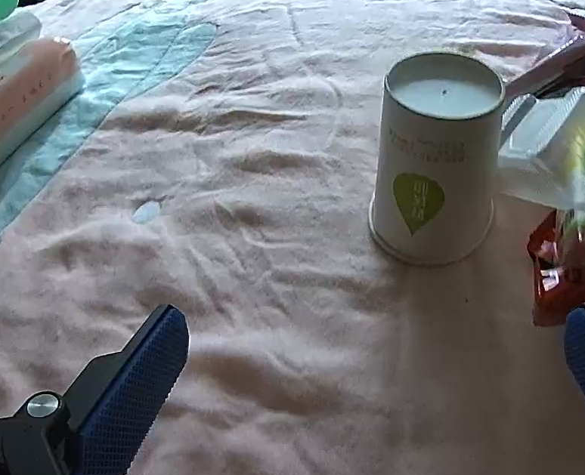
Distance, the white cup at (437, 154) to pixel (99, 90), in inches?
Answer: 12.9 in
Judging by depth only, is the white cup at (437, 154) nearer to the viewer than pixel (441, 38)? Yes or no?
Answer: yes
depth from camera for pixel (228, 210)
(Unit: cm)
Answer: 26.6 cm
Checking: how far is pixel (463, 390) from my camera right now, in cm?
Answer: 18.1 cm
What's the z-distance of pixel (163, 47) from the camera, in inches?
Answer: 16.2 in
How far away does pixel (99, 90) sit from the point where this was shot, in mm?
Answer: 384 mm
